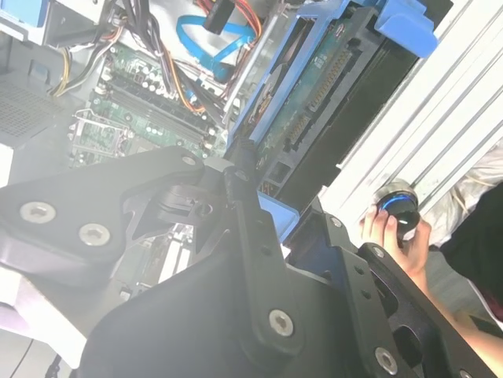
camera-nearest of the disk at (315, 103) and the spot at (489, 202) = disk at (315, 103)
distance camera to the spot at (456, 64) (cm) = 40
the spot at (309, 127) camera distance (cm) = 12
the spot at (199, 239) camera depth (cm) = 11
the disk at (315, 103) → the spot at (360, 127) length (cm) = 2
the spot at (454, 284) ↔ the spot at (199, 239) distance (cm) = 220
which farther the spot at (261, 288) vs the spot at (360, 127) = spot at (360, 127)
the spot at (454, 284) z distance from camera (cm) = 184
